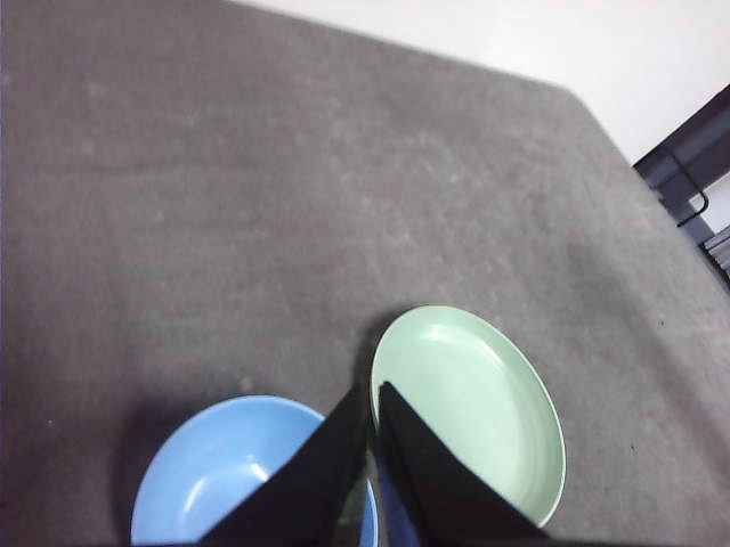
The estimated depth of point (118, 335) from the camera is 35cm.
The depth at point (266, 513) is 7cm.
The distance from the camera to point (608, 374) is 62cm.
Point (428, 99) appears at a camera distance of 77cm.
The distance from the camera to point (438, 284) is 55cm.
Taking depth into account, point (566, 88) and point (138, 515) are 112cm apart.
From the camera's viewpoint, the closer of point (138, 515) and point (566, 88) is point (138, 515).
